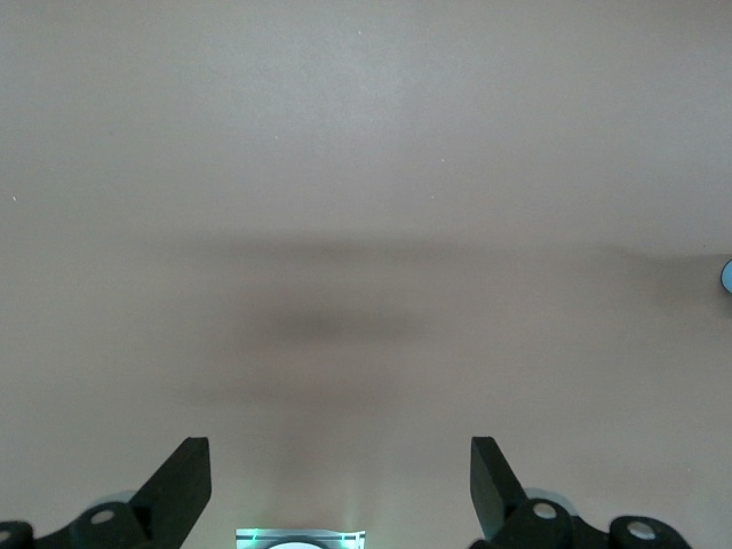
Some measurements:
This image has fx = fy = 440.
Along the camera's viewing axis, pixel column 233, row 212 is 52.3 cm out.
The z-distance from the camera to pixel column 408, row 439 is 62.8 cm.
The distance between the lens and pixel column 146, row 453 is 61.5 cm.
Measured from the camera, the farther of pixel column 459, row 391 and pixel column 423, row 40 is pixel column 459, row 391.
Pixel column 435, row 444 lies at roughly 63.2 cm from the camera.
